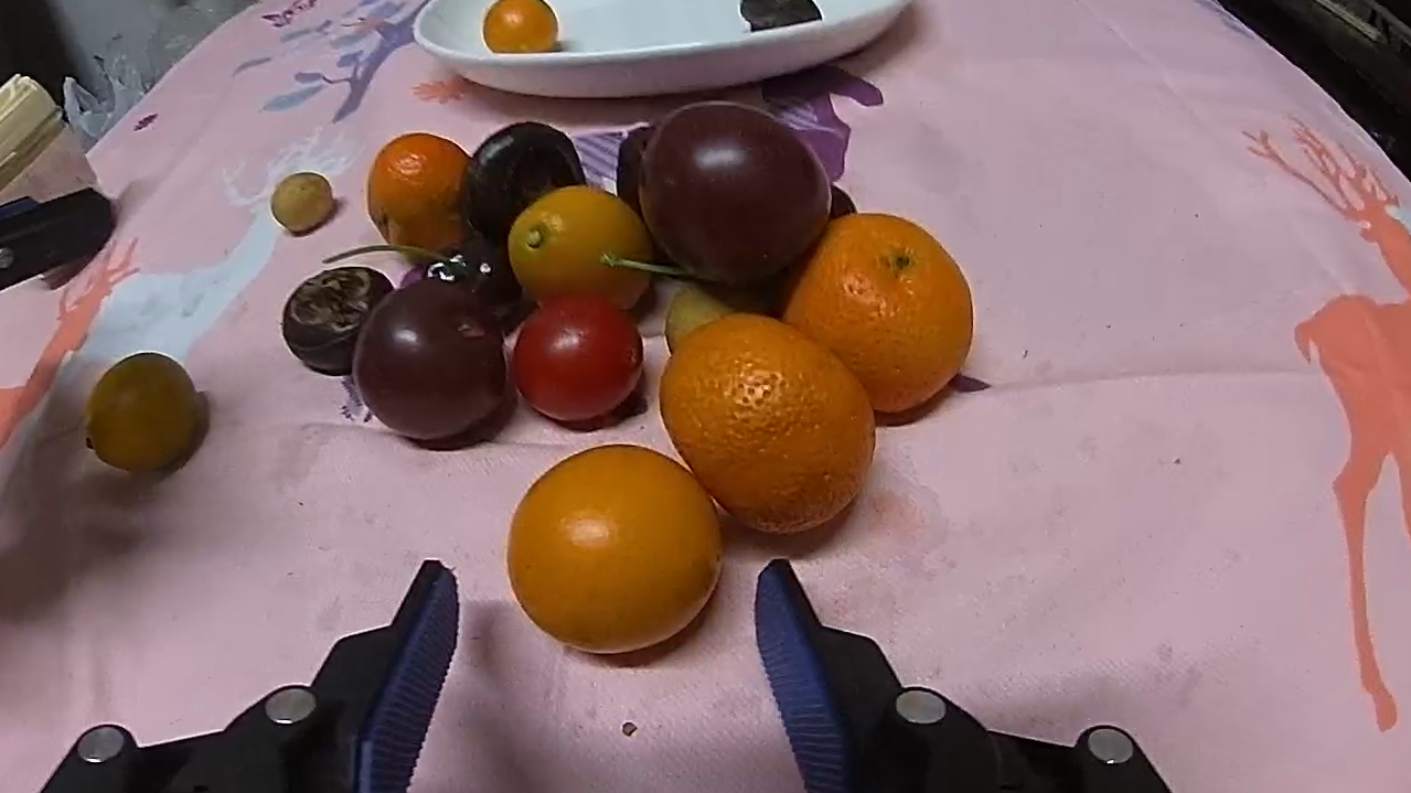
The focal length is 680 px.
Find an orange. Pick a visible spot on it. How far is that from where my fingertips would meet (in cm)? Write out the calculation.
Where the fingertips would meet: pixel (614, 591), depth ≈ 12.9 cm
Orange: pixel (613, 547), depth ≈ 10.8 cm
Forward = object depth − fingertip depth = 10.8 − 12.9 = -2.1 cm
Right of the fingertips ≈ 0.0 cm
Down from the fingertips ≈ -1.4 cm
Total distance = √(forward² + right² + down²) = √((-2.1)² + 0.0² + (-1.4)²) = 2.5 cm
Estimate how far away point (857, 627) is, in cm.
11.7
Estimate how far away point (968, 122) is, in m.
0.21
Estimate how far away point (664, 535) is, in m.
0.11
